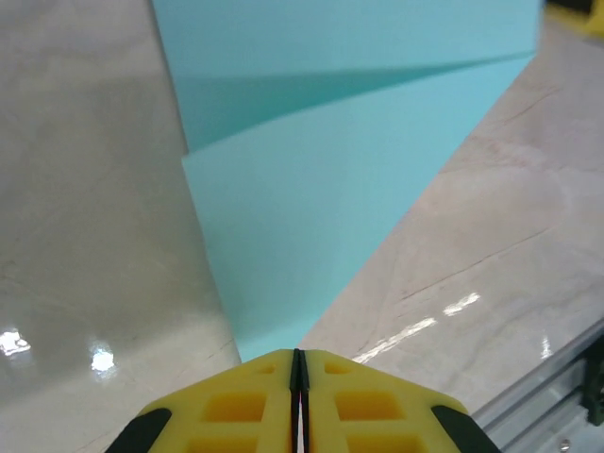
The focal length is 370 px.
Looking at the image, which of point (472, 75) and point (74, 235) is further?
point (472, 75)

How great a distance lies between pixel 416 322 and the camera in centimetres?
16.3

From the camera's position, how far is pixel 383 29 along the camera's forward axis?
0.12 m

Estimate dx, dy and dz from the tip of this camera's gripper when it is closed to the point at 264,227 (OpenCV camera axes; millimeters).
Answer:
(-11, -35, 23)

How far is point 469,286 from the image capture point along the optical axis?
0.572 ft

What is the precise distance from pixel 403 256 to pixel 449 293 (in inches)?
1.51

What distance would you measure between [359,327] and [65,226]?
4.22 inches

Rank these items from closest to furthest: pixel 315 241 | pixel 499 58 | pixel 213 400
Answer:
pixel 213 400 → pixel 315 241 → pixel 499 58

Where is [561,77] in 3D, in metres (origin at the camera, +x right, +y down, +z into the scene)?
(0.122, -0.069, 0.169)

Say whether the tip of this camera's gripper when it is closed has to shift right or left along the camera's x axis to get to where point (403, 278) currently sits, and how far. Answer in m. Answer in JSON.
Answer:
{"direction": "right", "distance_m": 0.043}

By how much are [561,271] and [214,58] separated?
8.68 inches

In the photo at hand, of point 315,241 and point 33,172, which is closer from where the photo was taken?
point 33,172

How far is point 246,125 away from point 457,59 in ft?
0.28

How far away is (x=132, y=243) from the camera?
100 millimetres

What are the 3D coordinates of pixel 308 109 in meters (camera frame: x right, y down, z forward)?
(0.004, -0.036, 0.113)

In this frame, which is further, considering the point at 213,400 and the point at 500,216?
the point at 500,216

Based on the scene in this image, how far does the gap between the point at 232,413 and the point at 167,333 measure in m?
0.05

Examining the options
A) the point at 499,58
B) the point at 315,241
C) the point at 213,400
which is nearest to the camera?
the point at 213,400

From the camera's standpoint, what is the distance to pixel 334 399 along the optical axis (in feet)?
0.22

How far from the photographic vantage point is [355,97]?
12.0cm

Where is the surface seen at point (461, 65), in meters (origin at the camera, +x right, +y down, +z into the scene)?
(0.062, -0.061, 0.139)

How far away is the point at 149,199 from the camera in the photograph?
0.325 feet

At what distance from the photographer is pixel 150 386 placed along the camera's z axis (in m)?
0.11

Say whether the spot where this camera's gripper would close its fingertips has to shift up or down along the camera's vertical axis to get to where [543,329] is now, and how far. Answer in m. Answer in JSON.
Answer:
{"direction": "down", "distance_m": 0.026}

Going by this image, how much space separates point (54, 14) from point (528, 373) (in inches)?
10.87

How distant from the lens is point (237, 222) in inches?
4.39

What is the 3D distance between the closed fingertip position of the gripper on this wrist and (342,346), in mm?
57
